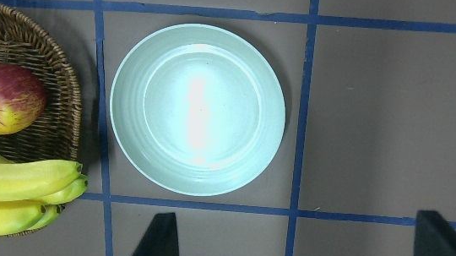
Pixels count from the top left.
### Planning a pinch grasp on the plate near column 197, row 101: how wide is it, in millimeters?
194 mm

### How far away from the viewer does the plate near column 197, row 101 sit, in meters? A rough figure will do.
0.45 m

